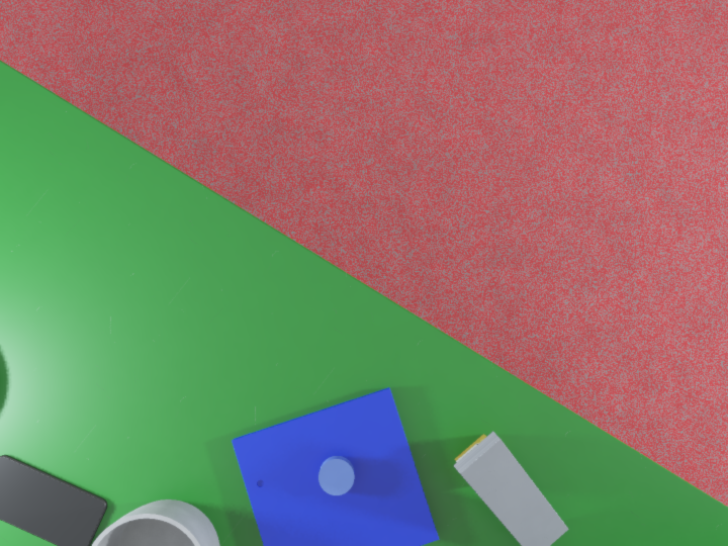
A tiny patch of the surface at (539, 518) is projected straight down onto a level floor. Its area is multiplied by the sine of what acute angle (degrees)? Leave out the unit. 53
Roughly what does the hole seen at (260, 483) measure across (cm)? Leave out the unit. 0.9
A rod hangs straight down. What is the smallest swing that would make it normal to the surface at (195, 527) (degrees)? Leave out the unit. 89
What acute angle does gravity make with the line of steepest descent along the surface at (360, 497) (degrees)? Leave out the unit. 90
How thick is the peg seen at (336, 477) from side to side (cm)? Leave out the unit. 4.2
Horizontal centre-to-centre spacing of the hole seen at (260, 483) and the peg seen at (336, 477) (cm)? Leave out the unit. 9.3
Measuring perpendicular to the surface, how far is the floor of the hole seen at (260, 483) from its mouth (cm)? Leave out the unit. 0.3
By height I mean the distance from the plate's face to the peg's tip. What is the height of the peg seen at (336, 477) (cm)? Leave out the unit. 2.4
